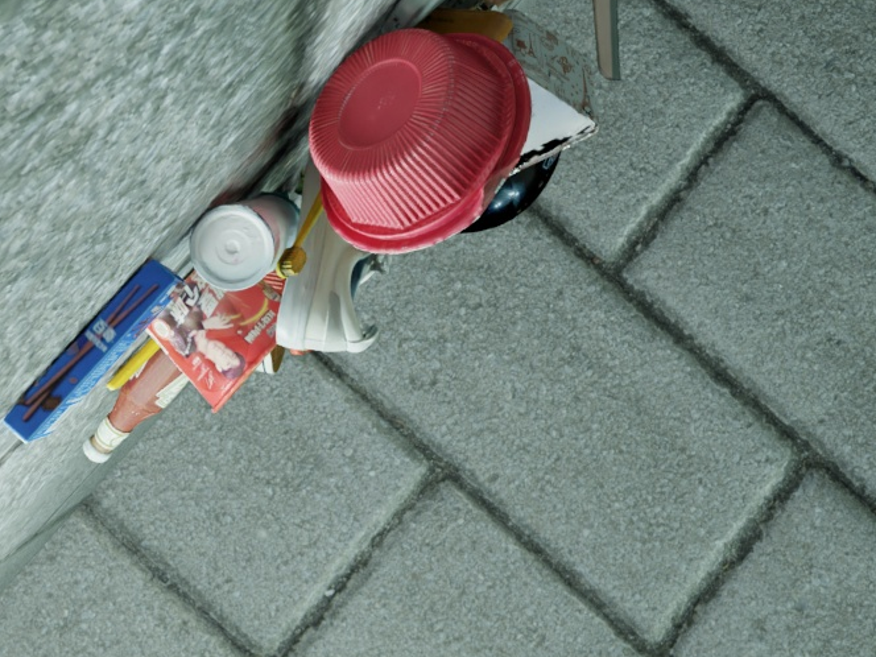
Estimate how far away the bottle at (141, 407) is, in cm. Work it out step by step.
Endpoints: (175, 364), (85, 455)
Physical span ≈ 14.8 cm
Span in the image = √((175 − 85)² + (455 − 364)²) = 128 px
Focal length ≈ 1210 px
Depth = focal length × physical span ÷ span in the image = 1210 × 14.8 ÷ 128 = 139.9 cm
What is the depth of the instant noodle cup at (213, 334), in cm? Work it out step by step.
Endpoints: (259, 286), (181, 373)
Physical span ≈ 11.4 cm
Span in the image = √((259 − 181)² + (373 − 286)²) = 117 px
Depth = focal length × physical span ÷ span in the image = 1210 × 11.4 ÷ 117 = 117.9 cm
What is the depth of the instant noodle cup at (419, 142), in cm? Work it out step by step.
Endpoints: (419, 28), (419, 250)
Physical span ≈ 16.7 cm
Span in the image = 250 − 28 = 222 px
Depth = focal length × physical span ÷ span in the image = 1210 × 16.7 ÷ 222 = 91.0 cm
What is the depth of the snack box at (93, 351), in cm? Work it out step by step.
Endpoints: (171, 270), (17, 436)
Physical span ≈ 16.7 cm
Span in the image = √((171 − 17)² + (436 − 270)²) = 226 px
Depth = focal length × physical span ÷ span in the image = 1210 × 16.7 ÷ 226 = 89.4 cm
